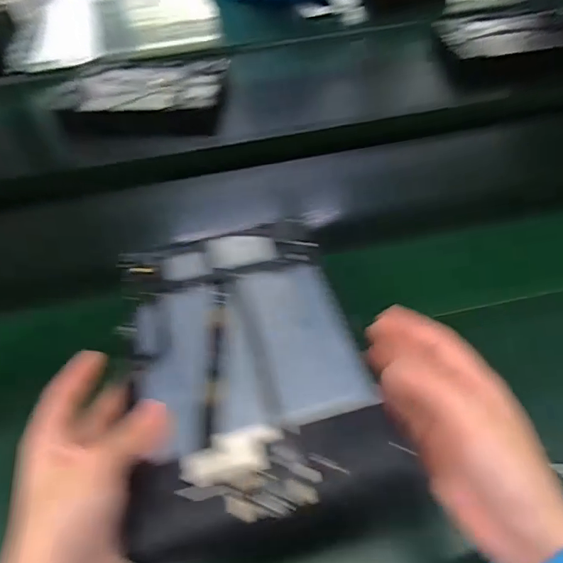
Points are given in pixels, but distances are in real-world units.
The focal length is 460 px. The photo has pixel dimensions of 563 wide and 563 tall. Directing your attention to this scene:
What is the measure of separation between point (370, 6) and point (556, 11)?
0.491 m

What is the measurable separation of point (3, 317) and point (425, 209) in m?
1.298

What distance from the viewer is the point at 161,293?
35.5cm

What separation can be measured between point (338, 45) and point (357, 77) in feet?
0.261

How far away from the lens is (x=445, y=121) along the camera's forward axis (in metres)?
1.467

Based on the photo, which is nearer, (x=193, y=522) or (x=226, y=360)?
(x=193, y=522)

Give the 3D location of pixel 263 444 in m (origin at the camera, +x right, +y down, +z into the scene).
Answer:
(-0.010, 0.089, 0.249)

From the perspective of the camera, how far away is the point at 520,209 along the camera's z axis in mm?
1392

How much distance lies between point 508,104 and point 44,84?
1.186 m

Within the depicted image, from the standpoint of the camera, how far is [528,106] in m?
1.311

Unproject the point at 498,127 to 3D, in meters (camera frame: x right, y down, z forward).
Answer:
(0.642, -0.452, 1.380)

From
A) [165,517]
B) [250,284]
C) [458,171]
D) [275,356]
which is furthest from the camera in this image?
[458,171]

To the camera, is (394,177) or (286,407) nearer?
(286,407)

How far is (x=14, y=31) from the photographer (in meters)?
1.059

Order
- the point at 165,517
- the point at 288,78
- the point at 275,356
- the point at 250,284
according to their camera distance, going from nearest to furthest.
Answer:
1. the point at 165,517
2. the point at 275,356
3. the point at 250,284
4. the point at 288,78

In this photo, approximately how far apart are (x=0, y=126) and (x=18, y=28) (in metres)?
0.218

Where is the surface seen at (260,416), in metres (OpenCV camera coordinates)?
(-0.012, 0.078, 0.263)

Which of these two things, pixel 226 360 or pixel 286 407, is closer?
pixel 286 407

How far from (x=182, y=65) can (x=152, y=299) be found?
0.607 metres

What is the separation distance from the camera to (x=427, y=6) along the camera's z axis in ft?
3.705

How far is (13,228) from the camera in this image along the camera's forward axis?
63.2cm

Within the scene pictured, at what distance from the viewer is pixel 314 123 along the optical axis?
1042mm

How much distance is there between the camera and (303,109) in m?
1.013
